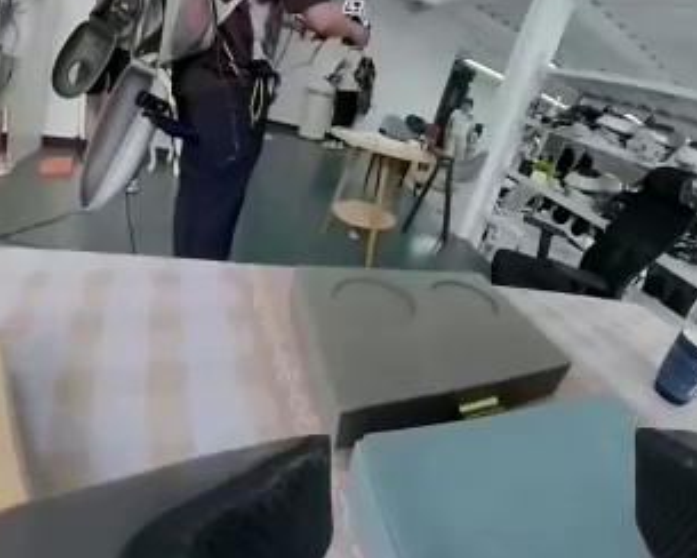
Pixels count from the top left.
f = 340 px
In terms of distance to the camera, which is greater: pixel (357, 37) or pixel (218, 344)? Answer in a sentence.
Pixel (357, 37) is further.
Tell me the distance between the camera and pixel (631, 104). Roughly is fine. Tell me briefly.
About 1698 millimeters from the camera.
What's the z-distance of pixel (348, 373) from the camera? Roughly is fine. Answer in a sentence.
I'd say 243 millimeters.
Which is the far one, pixel (529, 490) or pixel (325, 26)? Answer in a sentence.
Pixel (325, 26) is further.
Give me the direct distance from pixel (348, 373) to pixel (325, 26). Roughly is fine. Tell me briefly.
Roughly 1027 millimeters.
What's the straight distance from pixel (218, 344) over to pixel (243, 220)? Roughly is fine. Answer in a sentence.
They're about 2071 millimeters apart.
Please determine how far apart pixel (529, 490) and pixel (357, 37) are. Roughly is fine. Answer in a sentence.
It's about 1326 millimeters.
Is pixel (243, 220) less than 5500 millimeters away from where the picture was taken? Return a boolean.
true
